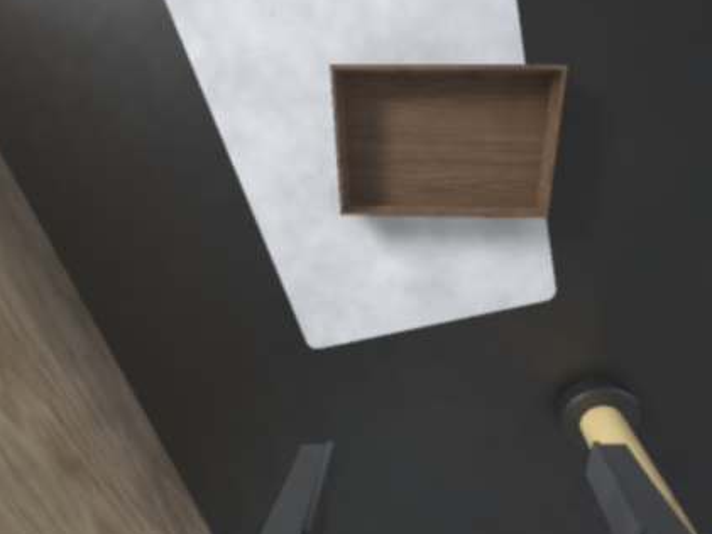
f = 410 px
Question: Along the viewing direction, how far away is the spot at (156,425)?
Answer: 533 mm.

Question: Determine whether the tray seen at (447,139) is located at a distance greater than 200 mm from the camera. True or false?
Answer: True.

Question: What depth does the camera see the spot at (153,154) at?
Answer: 418 mm.

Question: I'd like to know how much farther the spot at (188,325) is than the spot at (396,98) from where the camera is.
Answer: 119 mm.

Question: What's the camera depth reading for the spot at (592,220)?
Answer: 355 mm.

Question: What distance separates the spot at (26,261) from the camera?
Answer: 559 mm.

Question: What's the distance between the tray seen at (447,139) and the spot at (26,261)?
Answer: 519 mm.

